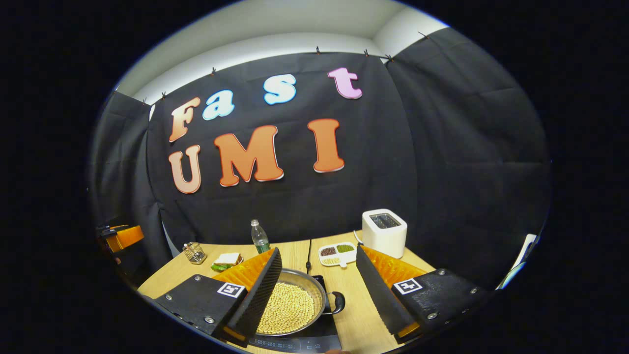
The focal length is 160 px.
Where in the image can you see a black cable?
[308, 253]

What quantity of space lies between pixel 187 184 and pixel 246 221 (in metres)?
0.480

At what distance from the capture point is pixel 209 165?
0.779 metres

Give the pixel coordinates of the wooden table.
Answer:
[354, 314]

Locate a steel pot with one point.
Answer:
(300, 276)

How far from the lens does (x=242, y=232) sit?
0.849 m

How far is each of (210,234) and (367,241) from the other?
96.6 centimetres

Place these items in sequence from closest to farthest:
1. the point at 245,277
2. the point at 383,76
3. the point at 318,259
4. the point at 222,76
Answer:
the point at 245,277 < the point at 318,259 < the point at 222,76 < the point at 383,76

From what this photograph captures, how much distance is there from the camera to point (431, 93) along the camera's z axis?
1.950 feet

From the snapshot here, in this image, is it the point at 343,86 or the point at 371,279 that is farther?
the point at 343,86

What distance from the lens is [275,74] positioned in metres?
0.756

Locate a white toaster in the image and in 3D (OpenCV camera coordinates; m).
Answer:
[385, 232], at (0.223, 0.185, 0.444)

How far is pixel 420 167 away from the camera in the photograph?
0.842 meters

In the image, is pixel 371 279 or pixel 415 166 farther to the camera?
pixel 415 166

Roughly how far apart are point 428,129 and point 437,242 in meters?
0.807

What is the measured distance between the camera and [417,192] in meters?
0.890

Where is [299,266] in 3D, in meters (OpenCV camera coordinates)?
(-0.062, 0.395, 0.553)

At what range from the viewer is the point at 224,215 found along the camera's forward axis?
82.7 centimetres

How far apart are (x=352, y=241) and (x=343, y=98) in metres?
0.890

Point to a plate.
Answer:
(240, 261)

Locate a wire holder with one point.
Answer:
[195,252]

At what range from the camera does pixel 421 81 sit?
622 millimetres

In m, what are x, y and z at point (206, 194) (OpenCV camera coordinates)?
(-0.663, 0.097, 0.799)
